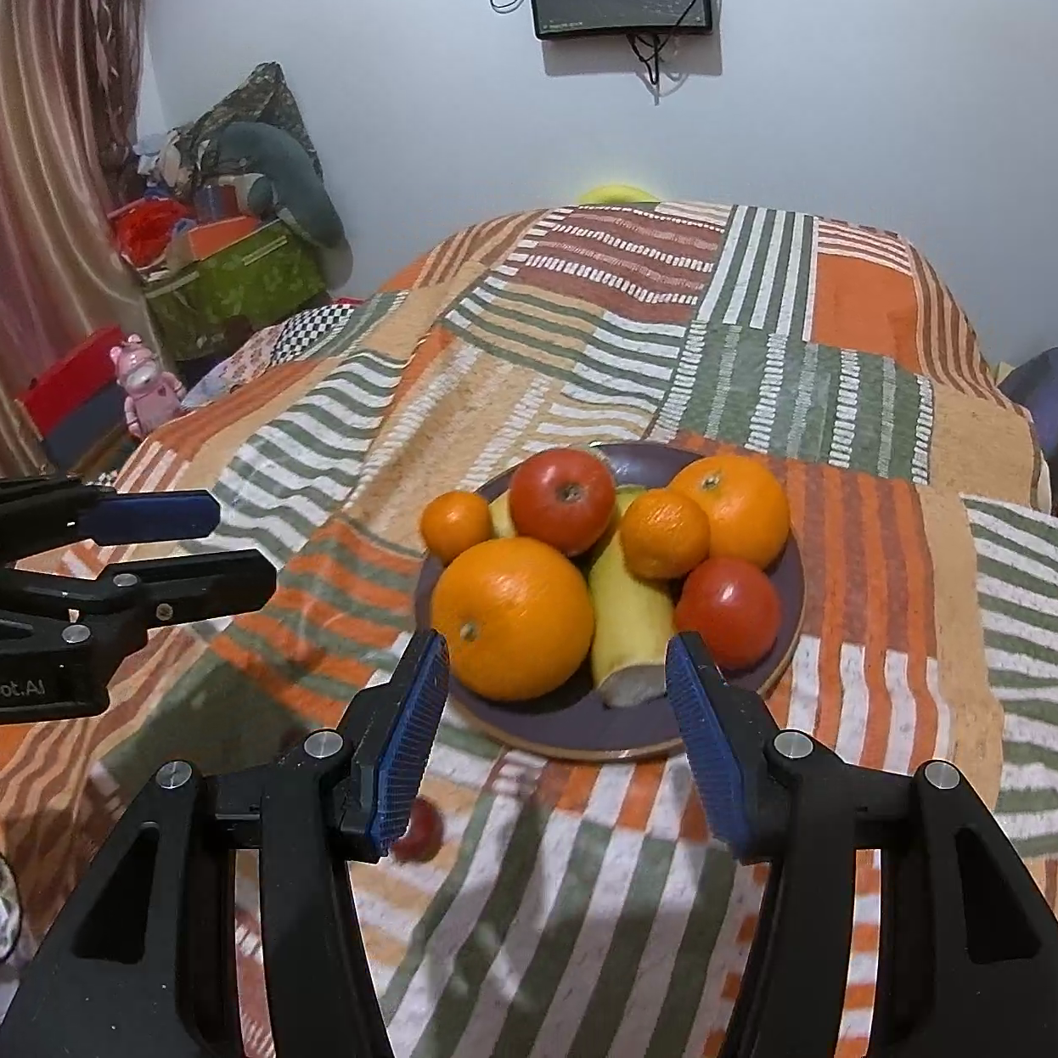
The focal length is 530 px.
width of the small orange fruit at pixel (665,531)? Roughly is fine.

4 centimetres

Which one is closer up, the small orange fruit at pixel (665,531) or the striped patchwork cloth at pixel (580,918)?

the striped patchwork cloth

